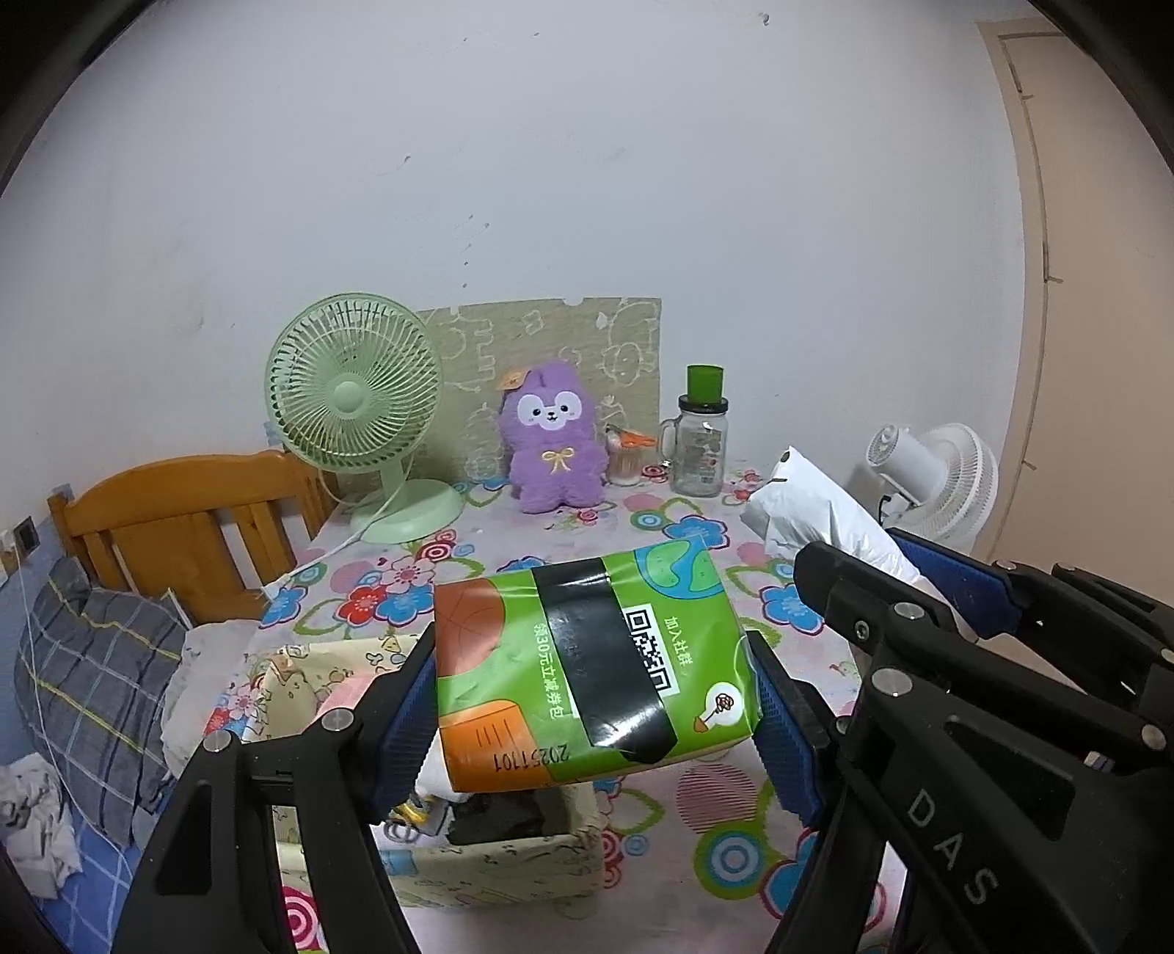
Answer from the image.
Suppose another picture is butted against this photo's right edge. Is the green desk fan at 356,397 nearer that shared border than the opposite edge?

no

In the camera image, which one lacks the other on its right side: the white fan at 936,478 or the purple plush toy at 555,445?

the white fan

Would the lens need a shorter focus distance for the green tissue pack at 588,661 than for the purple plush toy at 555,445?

yes

